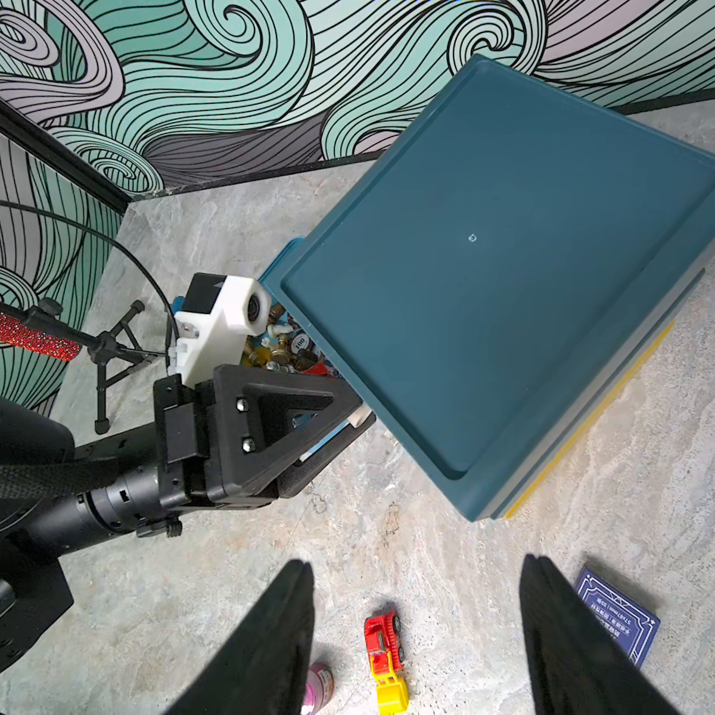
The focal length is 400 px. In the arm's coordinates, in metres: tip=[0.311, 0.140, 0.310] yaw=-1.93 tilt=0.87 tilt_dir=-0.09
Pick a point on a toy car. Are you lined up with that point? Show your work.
Toy car: pixel (381, 627)
Spot straight below the gripper: (506, 535)
Offset right in the image ≈ -0.115 m
Offset up in the image ≈ -0.074 m
Image right, in the arm's axes = (cos(yaw), sin(yaw)) = (cos(-1.93), sin(-1.93)) = (-0.352, -0.936)
Image up, in the arm's axes = (-sin(yaw), cos(yaw)) = (0.936, -0.352)
Move = offset right × image right + offset up × image up = -0.115 × (-0.352, -0.936) + (-0.074) × (0.936, -0.352) = (-0.029, 0.134) m
Goal = tip + move = (0.311, 0.140) + (-0.029, 0.134) = (0.282, 0.274) m
Length of the move = √((-0.029)² + 0.134²) = 0.137 m
Lined up (within 0.02 m)? 0.137 ≥ 0.02, so no
